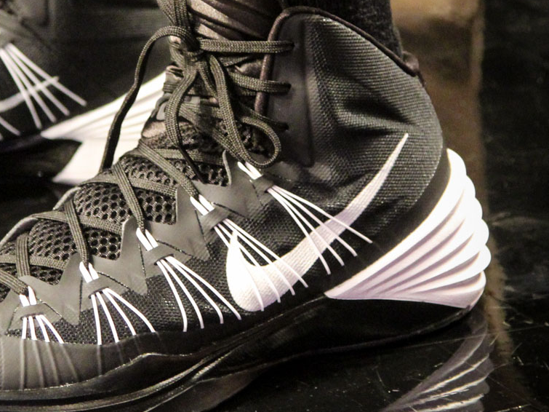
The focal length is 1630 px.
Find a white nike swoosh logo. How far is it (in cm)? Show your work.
Location: (302, 256)
Opposite edges: (234, 298), (407, 138)
Apparent span = √((407 - 234)² + (298 - 138)²) = 236 px
Actual span ≈ 11.0 cm
Depth = focal length · actual span / apparent span = 1630 · 11.0 / 236 = 76.0 cm
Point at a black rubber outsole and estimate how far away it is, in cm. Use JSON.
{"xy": [125, 404], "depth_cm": 74.2}
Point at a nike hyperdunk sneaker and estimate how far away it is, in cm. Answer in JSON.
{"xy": [195, 236], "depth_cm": 75.3}
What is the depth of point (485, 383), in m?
0.768
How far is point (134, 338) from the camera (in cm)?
74.7
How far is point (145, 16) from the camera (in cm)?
93.7
